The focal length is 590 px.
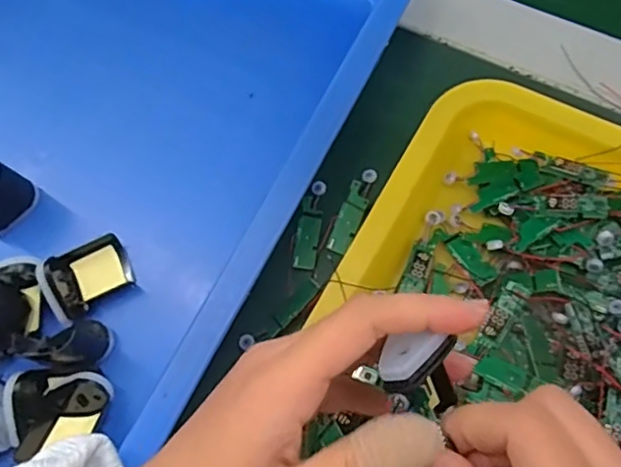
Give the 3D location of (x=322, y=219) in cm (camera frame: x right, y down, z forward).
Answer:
(0.7, -0.8, 33.9)

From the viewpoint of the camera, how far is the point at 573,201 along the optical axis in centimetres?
29.8

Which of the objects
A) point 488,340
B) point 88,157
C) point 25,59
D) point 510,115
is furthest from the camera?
point 88,157

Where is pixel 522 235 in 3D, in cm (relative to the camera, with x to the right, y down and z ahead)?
(10.9, 0.1, 29.9)

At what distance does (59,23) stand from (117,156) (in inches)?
5.10

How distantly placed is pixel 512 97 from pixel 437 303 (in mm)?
167

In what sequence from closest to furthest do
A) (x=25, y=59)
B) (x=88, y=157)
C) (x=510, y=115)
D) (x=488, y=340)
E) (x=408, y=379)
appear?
(x=408, y=379), (x=488, y=340), (x=510, y=115), (x=25, y=59), (x=88, y=157)

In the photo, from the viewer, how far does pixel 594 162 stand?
30.7 cm

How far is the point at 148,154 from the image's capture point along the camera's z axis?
0.60 metres

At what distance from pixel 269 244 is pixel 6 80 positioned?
1.054 ft

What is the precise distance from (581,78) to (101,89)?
414 mm

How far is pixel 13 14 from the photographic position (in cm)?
47.4

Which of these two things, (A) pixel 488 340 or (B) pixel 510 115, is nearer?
(A) pixel 488 340

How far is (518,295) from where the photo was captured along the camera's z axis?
0.28 metres

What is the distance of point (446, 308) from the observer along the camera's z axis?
19.1 centimetres

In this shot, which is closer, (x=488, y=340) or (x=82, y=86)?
(x=488, y=340)

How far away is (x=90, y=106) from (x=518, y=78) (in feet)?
1.26

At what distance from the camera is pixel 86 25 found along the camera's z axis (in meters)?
0.52

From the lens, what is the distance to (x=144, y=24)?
550 millimetres

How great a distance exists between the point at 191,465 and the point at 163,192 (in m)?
0.44

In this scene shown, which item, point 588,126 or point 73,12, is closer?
point 588,126

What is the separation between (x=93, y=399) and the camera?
11.95 inches

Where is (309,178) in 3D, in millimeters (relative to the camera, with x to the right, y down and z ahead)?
(-1, -29, 306)
